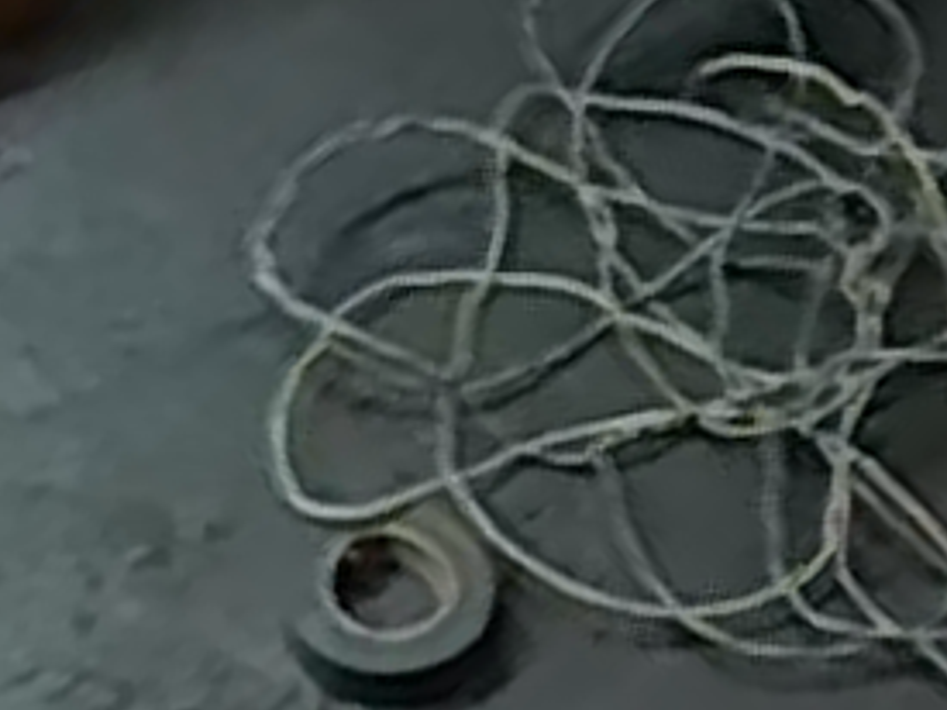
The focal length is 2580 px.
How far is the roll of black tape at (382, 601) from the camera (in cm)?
72.0
